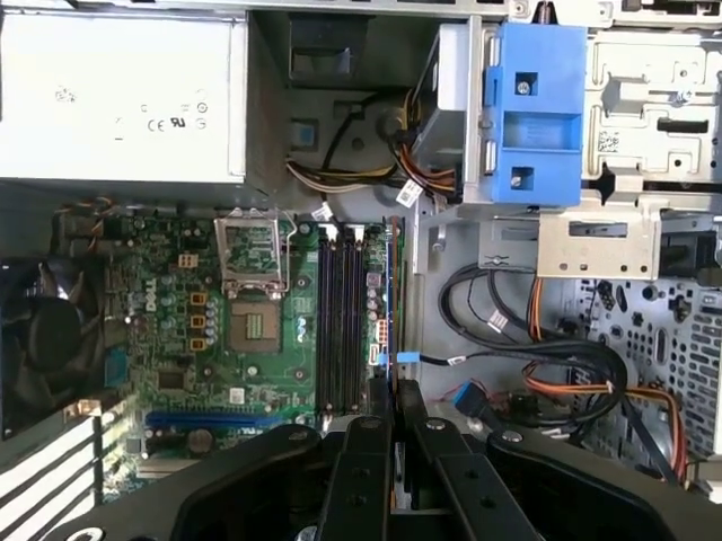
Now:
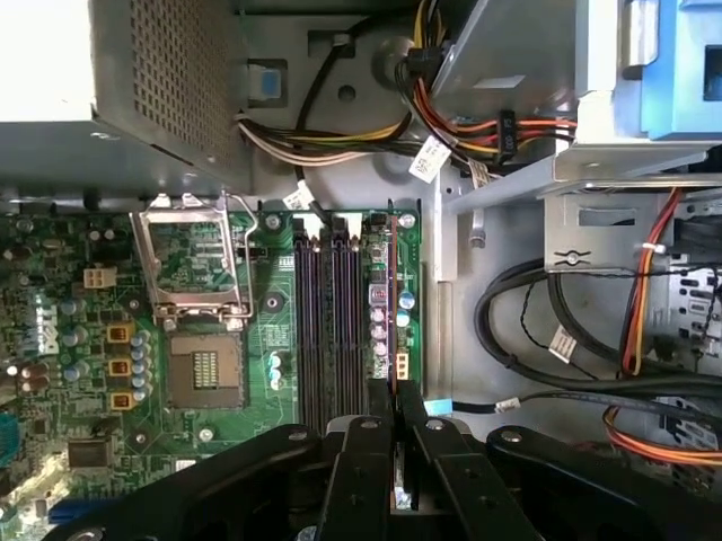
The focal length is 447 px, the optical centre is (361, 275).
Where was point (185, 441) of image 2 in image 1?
[237, 375]
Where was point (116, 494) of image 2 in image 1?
[189, 408]
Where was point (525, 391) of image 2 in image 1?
[470, 351]
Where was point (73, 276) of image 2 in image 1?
[168, 259]
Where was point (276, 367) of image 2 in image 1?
[302, 326]
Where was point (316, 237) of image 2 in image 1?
[333, 240]
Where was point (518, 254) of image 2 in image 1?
[469, 257]
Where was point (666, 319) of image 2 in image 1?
[573, 307]
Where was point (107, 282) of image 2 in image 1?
[193, 264]
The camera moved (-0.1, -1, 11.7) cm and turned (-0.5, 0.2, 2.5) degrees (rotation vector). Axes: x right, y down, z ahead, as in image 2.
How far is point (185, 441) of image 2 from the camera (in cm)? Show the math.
In image 1: (237, 375)
Lens distortion: small
Without the rotation = (237, 375) rotated by (0.5, -0.2, -2.5) degrees = (240, 376)
Shift in y = 376 − 441 = -65 px
Pixels from centre = 376 − 275 = 101 px
Depth = (focal length × move down − pixels from centre × move ahead) ÷ shift = (447 × (-1) − 101 × 11.7) ÷ (-65) = (-447 − 1181.7) ÷ (-65) = -1628.7 ÷ (-65) = 25.1 cm
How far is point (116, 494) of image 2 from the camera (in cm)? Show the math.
In image 1: (189, 408)
Lens distortion: small
Without the rotation = (189, 408) rotated by (0.5, -0.2, -2.5) degrees = (194, 411)
Shift in y = 411 − 494 = -83 px
Pixels from centre = 411 − 275 = 136 px
Depth = (focal length × move down − pixels from centre × move ahead) ÷ shift = (447 × (-1) − 136 × 11.7) ÷ (-83) = (-447 − 1591.2) ÷ (-83) = -2038.2 ÷ (-83) = 24.6 cm
